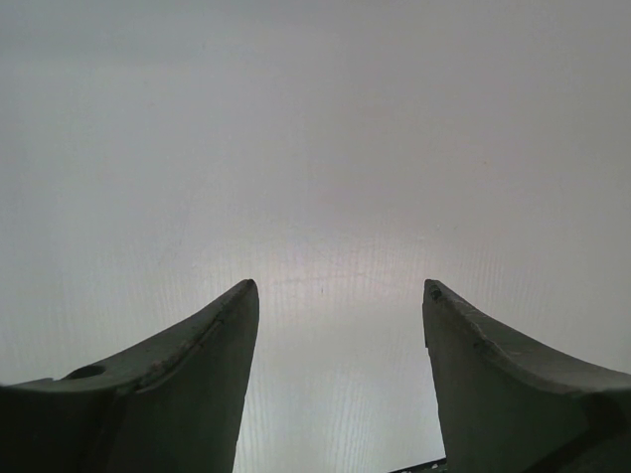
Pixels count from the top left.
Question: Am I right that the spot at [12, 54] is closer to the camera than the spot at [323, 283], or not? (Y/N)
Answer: Y

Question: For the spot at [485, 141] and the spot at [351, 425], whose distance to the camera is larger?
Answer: The spot at [351, 425].

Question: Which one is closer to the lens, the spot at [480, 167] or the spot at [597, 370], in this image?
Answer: The spot at [597, 370].

